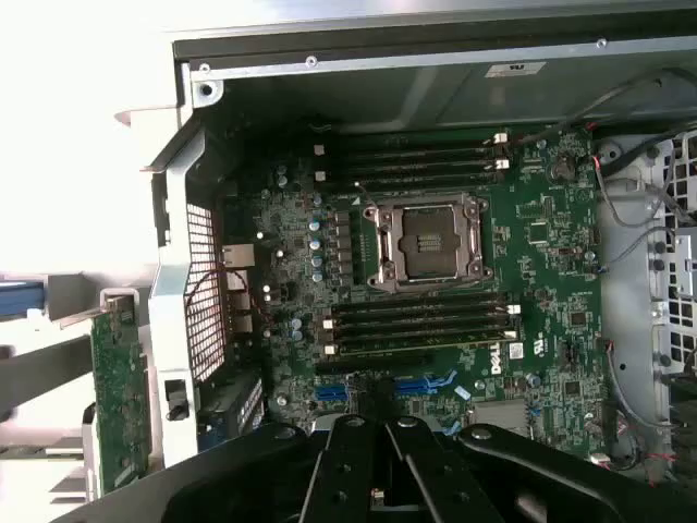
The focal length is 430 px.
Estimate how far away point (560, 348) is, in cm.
35.6
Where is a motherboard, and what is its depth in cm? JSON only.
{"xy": [415, 278], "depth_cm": 34.7}
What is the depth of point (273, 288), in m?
0.347
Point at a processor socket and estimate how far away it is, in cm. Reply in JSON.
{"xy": [429, 240], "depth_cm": 34.7}
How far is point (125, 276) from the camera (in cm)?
36.3
